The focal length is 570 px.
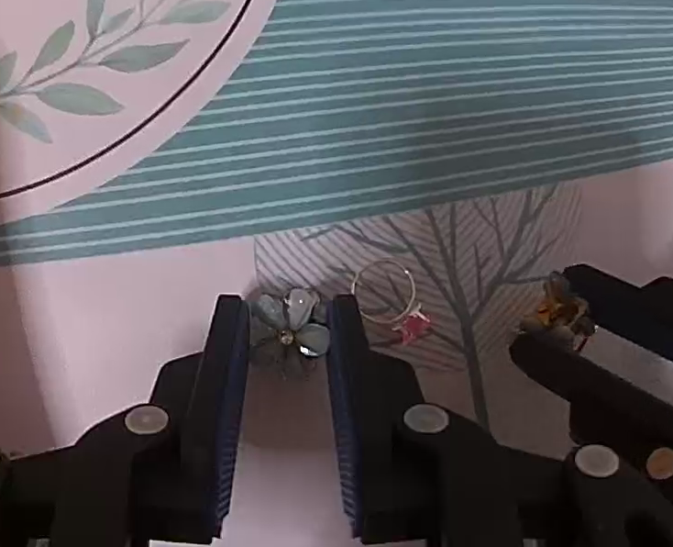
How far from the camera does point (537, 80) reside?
0.16 meters

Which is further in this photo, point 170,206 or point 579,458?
point 170,206

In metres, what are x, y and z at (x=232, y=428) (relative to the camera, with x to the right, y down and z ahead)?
(-0.018, 0.028, 0.095)

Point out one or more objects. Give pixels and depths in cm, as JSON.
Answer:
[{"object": "glossy blue flower brooch", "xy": [291, 327], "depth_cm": 13.6}]

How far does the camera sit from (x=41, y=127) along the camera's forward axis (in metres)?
0.13

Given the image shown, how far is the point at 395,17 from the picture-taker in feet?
0.49

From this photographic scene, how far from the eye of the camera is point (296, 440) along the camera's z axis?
0.14m

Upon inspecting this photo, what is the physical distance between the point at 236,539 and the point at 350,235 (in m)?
0.09

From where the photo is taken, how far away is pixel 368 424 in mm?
89

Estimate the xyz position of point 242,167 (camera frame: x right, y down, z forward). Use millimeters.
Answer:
(-24, -27, 140)

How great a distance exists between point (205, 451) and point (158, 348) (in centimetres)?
5.7

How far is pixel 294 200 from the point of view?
142 millimetres

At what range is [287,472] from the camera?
14.1cm

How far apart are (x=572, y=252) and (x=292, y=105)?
94 millimetres

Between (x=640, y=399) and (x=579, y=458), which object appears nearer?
(x=579, y=458)

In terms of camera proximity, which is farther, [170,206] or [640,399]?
[170,206]

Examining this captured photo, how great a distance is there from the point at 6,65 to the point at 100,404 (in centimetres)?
9.3

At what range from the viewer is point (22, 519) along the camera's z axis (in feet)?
0.23
